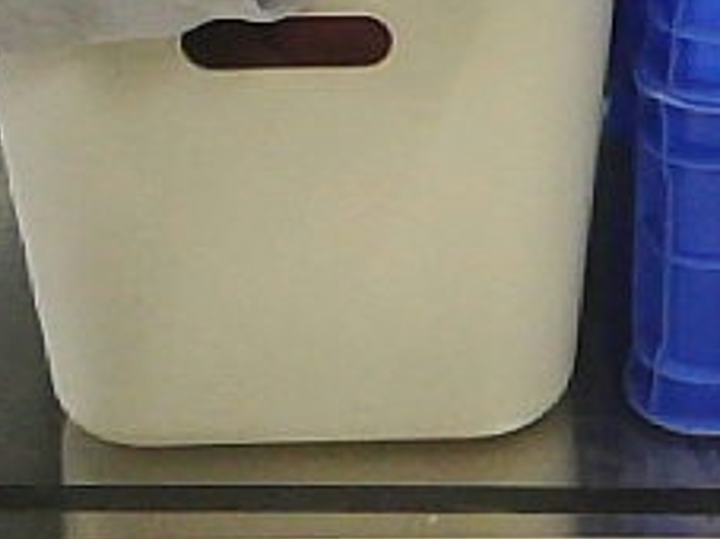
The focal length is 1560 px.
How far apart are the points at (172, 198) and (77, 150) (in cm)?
4.0
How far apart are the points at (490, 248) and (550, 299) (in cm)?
4.1
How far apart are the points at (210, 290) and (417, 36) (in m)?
0.14
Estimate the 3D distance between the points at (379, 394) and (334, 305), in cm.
4.7
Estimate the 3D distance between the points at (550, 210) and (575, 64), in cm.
6.3
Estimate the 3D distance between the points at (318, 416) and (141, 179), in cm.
13.2
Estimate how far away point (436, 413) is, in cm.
65.4
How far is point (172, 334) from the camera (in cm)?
63.1
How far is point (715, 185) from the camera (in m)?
0.62
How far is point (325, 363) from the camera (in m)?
0.64
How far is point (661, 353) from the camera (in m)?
0.67
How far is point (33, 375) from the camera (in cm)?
71.8
